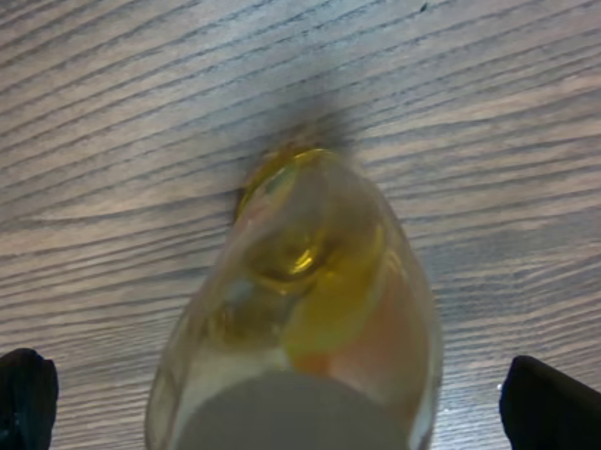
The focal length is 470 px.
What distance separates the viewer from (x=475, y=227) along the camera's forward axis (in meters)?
0.20

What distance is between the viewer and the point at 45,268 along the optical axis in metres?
0.20

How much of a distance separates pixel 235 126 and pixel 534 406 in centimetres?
13.9

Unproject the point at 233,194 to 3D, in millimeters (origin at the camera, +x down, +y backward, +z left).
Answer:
(-13, -191, 28)

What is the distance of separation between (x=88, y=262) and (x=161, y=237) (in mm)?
36

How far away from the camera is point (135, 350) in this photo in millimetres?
210

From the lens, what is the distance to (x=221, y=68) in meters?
0.18

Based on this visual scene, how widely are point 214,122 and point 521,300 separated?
148 millimetres

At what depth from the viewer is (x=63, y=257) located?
19.9 cm

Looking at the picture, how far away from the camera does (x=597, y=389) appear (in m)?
0.21

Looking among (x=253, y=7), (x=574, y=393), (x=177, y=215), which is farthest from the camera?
(x=177, y=215)

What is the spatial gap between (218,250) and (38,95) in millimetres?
97

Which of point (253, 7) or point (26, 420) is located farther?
point (253, 7)

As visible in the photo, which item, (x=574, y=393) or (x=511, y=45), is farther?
(x=511, y=45)

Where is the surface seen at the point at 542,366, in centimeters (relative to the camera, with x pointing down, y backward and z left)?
(2.6, -9.0, -4.5)

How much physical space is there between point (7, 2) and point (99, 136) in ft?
0.20

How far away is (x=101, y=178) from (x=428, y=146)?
0.13 meters

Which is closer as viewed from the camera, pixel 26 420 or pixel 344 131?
pixel 26 420

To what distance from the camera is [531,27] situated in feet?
0.57

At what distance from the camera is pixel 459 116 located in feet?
0.60

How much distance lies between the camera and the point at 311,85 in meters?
0.18

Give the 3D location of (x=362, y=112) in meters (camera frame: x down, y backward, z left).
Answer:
(-0.044, -0.183, -0.024)

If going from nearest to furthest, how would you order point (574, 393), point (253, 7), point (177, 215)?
point (574, 393) → point (253, 7) → point (177, 215)
